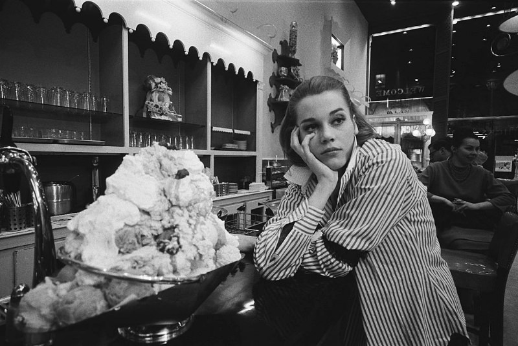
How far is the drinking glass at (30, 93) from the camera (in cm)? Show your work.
Edge pixels: (29, 84), (30, 102)
True size ≈ 11.5 cm
Size in the image = √((30 − 29)² + (102 − 84)²) = 18 px
Focal length ≈ 310 px
Distance = focal length × true size ÷ size in the image = 310 × 11.5 ÷ 18 = 198.1 cm
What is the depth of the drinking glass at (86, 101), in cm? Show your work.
Edge pixels: (86, 92), (86, 110)
True size ≈ 13.0 cm
Size in the image = 110 − 92 = 18 px
Distance = focal length × true size ÷ size in the image = 310 × 13.0 ÷ 18 = 223.9 cm
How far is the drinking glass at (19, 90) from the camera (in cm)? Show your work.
Edge pixels: (17, 81), (19, 100)
True size ≈ 11.9 cm
Size in the image = √((19 − 17)² + (100 − 81)²) = 19 px
Distance = focal length × true size ÷ size in the image = 310 × 11.9 ÷ 19 = 194.2 cm
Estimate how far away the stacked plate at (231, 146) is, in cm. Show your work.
Edge pixels: (221, 146), (238, 146)
True size ≈ 19.6 cm
Size in the image = 238 − 221 = 17 px
Distance = focal length × true size ÷ size in the image = 310 × 19.6 ÷ 17 = 357.4 cm
